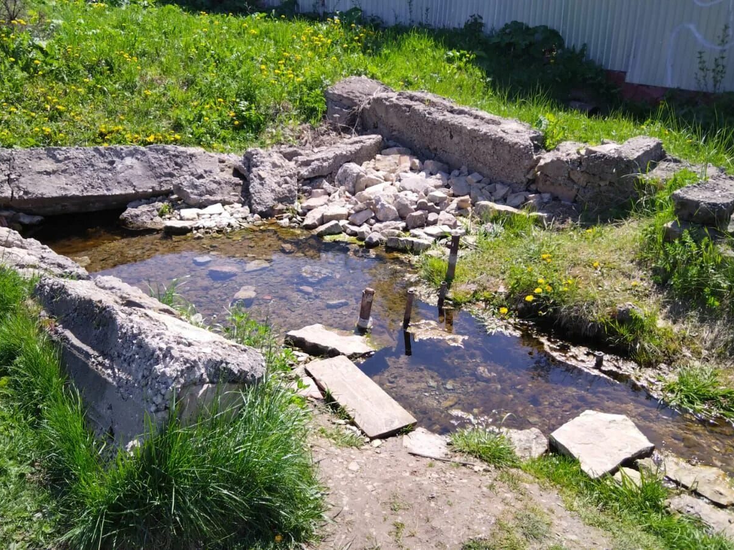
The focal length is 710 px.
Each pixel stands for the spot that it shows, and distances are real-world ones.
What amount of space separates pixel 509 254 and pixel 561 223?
0.97m

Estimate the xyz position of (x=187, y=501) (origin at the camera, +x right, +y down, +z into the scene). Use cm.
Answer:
(-76, 95, 297)

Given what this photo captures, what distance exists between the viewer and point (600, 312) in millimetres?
5862

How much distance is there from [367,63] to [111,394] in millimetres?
8223

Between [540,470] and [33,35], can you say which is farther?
[33,35]

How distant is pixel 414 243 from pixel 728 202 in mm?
2823

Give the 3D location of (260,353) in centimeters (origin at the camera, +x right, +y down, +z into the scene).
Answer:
(-55, 41, 368)

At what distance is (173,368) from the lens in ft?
10.2

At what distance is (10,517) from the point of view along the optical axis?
2992mm

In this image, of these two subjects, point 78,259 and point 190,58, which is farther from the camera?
point 190,58

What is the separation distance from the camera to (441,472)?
13.0 ft

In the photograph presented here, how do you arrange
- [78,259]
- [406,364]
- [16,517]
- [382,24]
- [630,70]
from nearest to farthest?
1. [16,517]
2. [406,364]
3. [78,259]
4. [630,70]
5. [382,24]

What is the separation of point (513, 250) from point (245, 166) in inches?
136

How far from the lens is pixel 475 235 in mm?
7360

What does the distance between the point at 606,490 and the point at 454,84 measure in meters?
7.10

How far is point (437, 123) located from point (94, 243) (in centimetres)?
425

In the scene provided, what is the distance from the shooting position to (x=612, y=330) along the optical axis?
5812mm

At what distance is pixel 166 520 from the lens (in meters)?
2.97

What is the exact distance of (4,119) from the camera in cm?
806

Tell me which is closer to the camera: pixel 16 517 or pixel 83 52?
pixel 16 517

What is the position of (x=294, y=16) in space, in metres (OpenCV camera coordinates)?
(-1.32, -4.65, 12.81)

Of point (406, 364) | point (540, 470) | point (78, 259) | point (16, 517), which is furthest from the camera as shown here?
point (78, 259)

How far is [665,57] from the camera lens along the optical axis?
9.64 m
